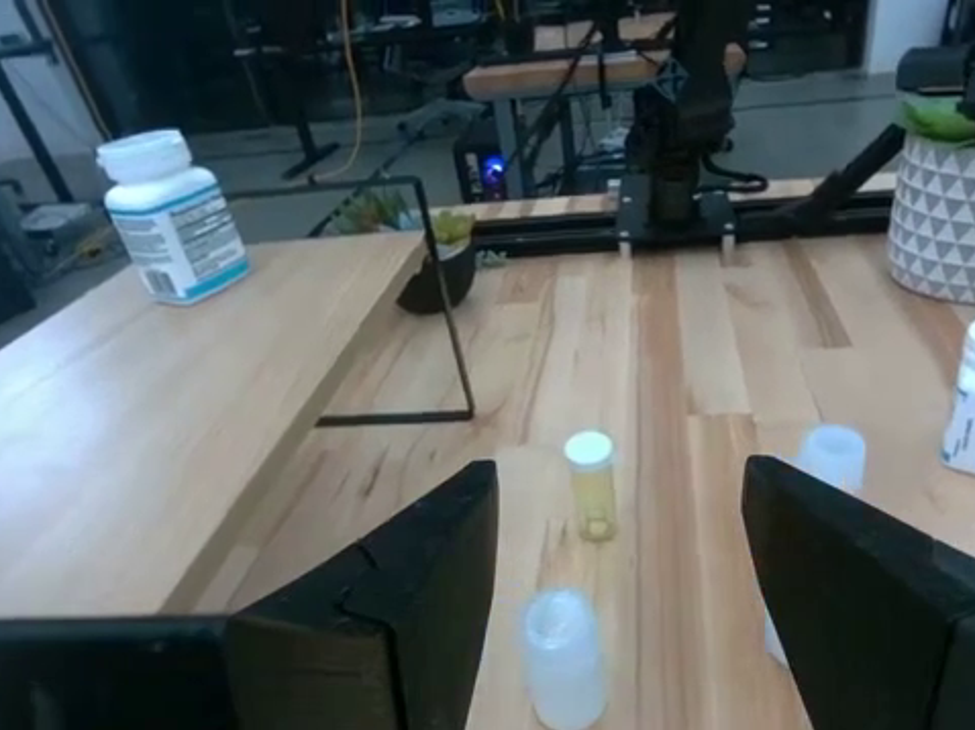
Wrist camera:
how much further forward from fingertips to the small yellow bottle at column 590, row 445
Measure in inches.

8.8 inches

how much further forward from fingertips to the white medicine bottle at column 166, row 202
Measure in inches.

9.6 inches

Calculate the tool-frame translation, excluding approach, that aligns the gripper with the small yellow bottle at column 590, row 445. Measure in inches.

right: 0.2 inches, down: 4.0 inches

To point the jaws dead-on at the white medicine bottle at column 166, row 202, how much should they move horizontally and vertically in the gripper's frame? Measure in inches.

left: 8.3 inches, up: 0.9 inches

